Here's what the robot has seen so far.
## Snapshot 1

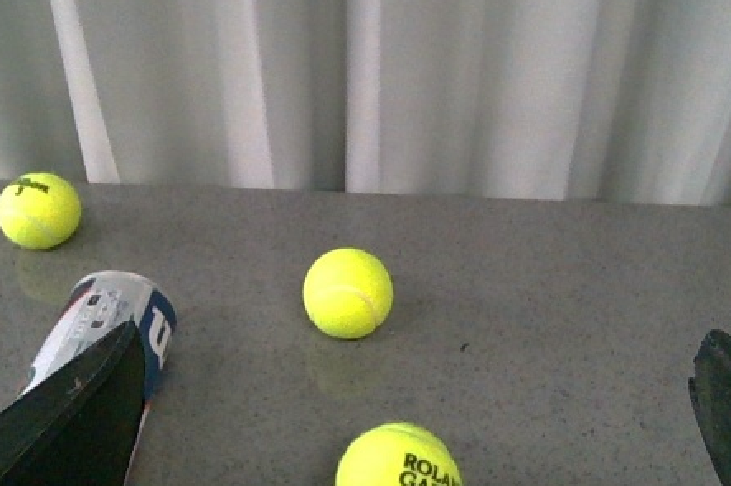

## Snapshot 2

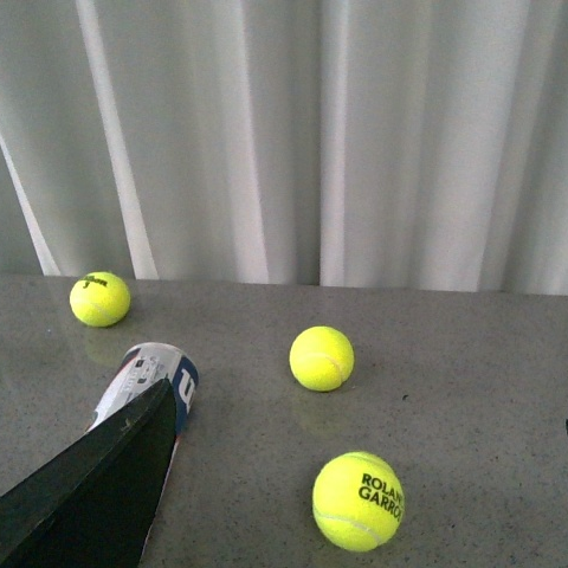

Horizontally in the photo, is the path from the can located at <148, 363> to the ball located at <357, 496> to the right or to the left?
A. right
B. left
A
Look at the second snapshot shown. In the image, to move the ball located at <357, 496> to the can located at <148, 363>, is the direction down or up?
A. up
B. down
A
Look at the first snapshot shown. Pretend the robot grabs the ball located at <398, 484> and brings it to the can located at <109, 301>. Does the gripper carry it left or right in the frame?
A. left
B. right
A
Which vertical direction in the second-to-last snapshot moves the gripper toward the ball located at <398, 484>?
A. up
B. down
B
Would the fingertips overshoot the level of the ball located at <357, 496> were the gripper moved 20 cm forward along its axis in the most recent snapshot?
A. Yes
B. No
A
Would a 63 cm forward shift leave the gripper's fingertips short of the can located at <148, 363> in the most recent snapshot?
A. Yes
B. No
B
